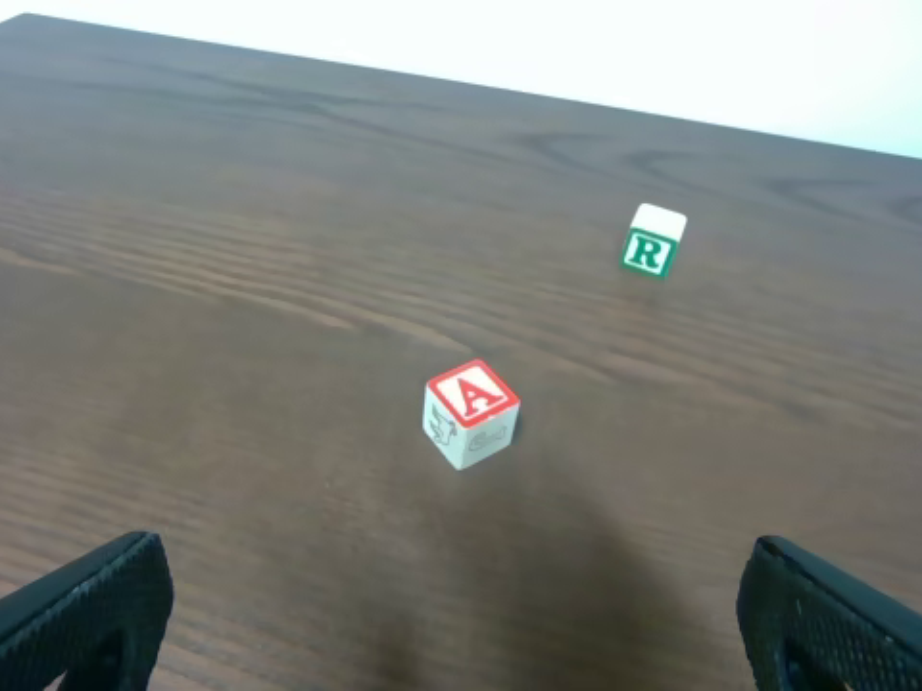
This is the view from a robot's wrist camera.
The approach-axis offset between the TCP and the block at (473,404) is 15 centimetres.
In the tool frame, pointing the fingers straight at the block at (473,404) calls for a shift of 1 centimetre right and 6 centimetres down.
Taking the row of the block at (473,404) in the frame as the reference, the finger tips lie below it.
